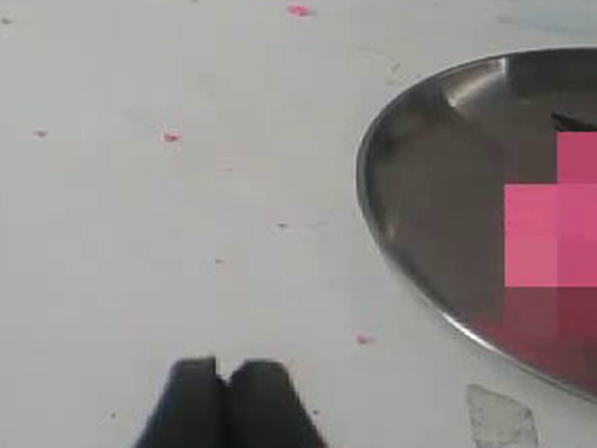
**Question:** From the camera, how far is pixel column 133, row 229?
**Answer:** Approx. 42.4 centimetres.

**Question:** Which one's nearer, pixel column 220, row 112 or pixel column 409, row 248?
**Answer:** Pixel column 409, row 248.

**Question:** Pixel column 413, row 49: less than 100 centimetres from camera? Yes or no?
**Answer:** Yes.

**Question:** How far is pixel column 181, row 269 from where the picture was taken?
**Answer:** Approx. 40.6 centimetres.

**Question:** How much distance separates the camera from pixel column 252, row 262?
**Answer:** Approx. 41.1 centimetres.

